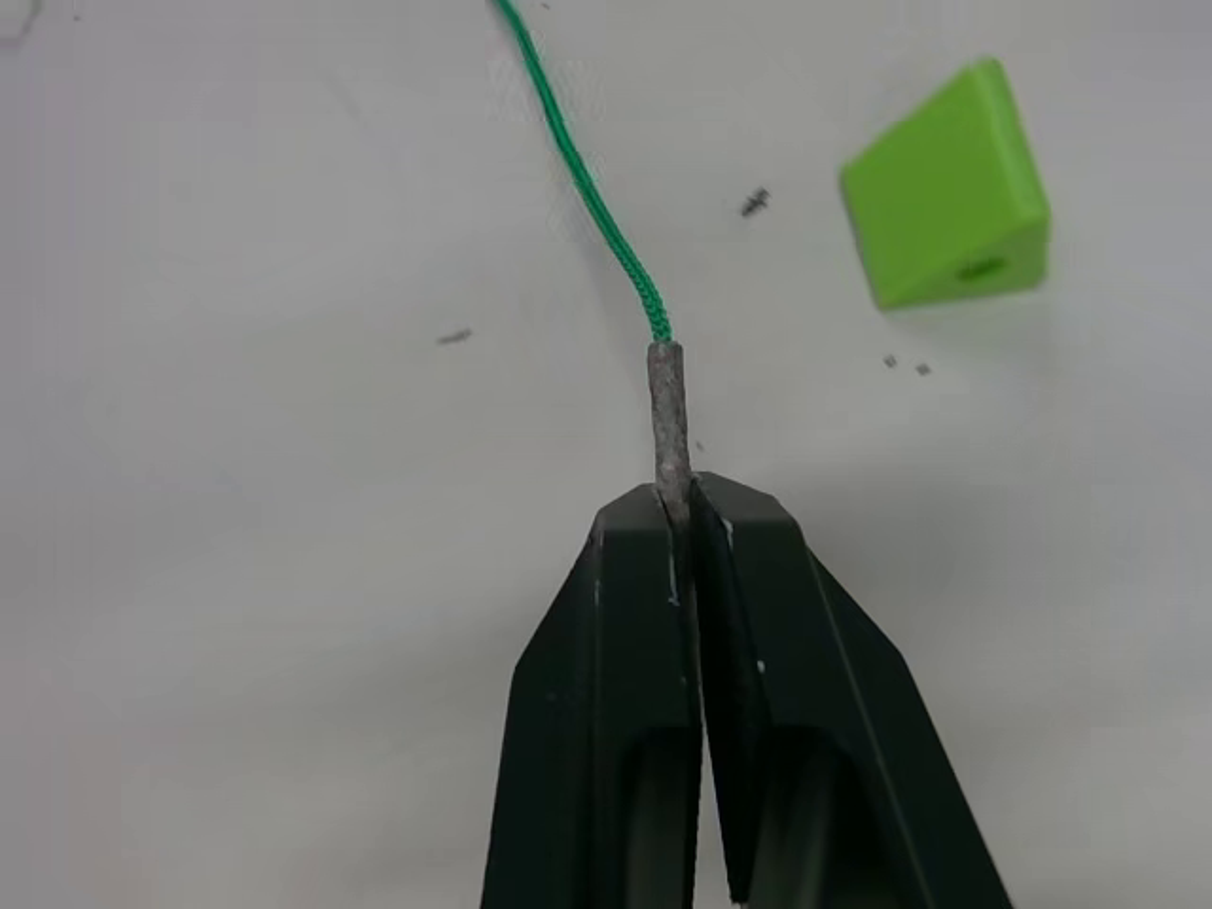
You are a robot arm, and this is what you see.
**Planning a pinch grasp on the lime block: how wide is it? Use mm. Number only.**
32

